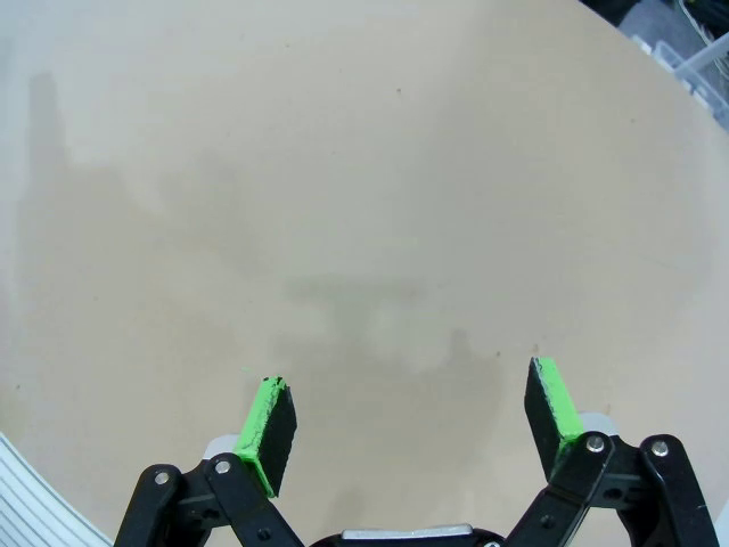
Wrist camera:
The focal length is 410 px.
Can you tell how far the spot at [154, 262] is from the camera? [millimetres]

243 millimetres

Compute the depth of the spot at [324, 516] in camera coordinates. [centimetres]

23.7 centimetres

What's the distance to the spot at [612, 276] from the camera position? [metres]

0.264 metres

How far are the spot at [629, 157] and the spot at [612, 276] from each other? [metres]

0.102 metres

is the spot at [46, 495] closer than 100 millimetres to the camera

No

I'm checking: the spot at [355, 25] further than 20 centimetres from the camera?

Yes

